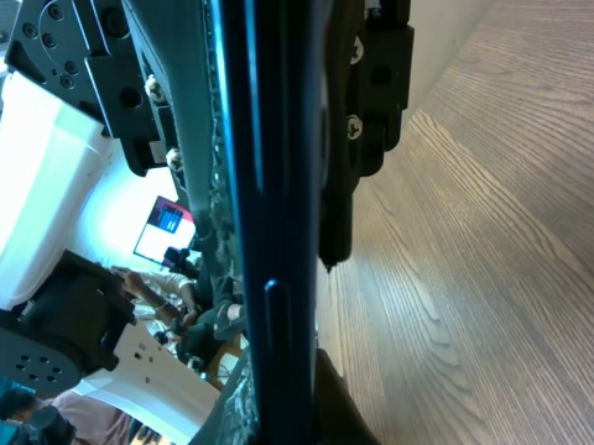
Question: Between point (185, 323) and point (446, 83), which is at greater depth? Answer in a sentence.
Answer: That's point (185, 323).

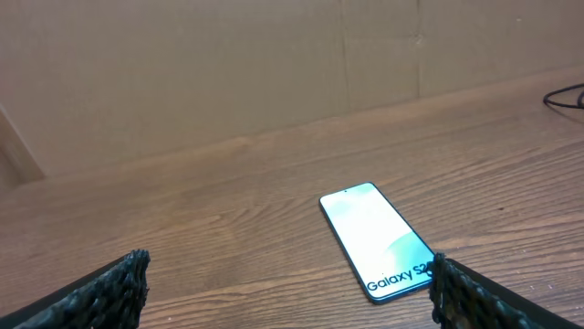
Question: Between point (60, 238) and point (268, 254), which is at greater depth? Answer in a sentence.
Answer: That's point (60, 238).

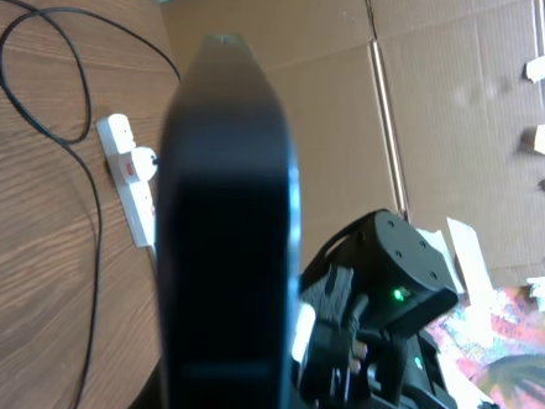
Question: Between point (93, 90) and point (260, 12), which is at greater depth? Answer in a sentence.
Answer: That's point (260, 12).

